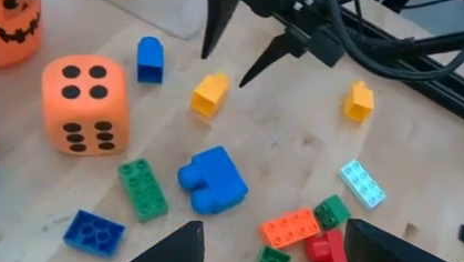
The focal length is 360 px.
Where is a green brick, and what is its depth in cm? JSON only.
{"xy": [136, 174], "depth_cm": 38.3}
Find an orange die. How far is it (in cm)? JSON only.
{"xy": [86, 114], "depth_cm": 33.9}
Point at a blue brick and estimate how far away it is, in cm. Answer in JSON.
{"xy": [94, 233], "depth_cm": 34.2}
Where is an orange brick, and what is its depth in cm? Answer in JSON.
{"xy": [294, 227], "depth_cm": 39.9}
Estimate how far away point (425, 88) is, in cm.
59.1
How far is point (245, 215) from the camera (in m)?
0.412
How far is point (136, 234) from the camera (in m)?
0.371
